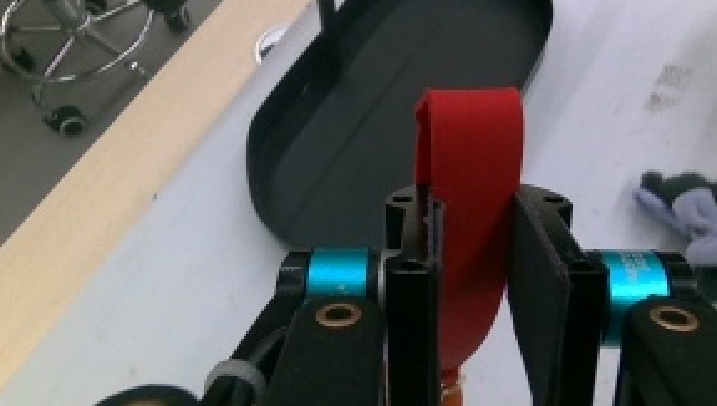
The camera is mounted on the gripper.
how far away is the tray @ (392, 93) from the camera in this shot
421 millimetres
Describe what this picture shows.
A black two-fingered gripper with blue metallic parts holds a red strap-like object above a pale table with a black tray on it.
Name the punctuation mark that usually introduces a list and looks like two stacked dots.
A colon
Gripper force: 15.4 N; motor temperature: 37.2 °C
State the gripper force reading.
15.4 N
